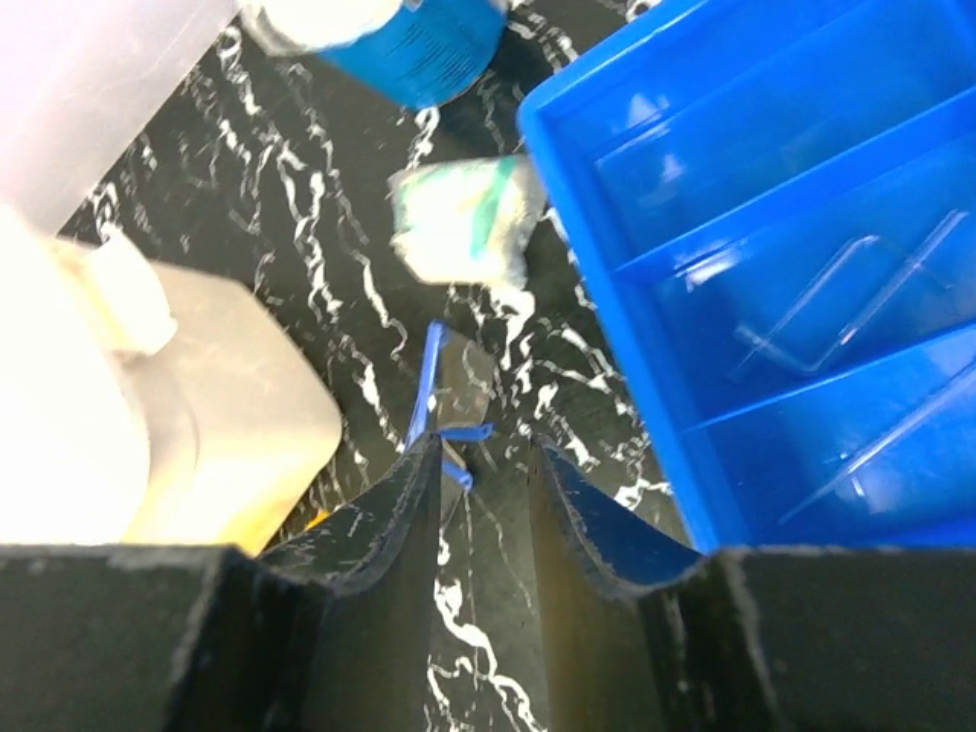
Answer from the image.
can u tell if the blue bin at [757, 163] is left or right of gripper
right
What depth would a depth sensor at the camera report for the blue bin?
31.1 cm
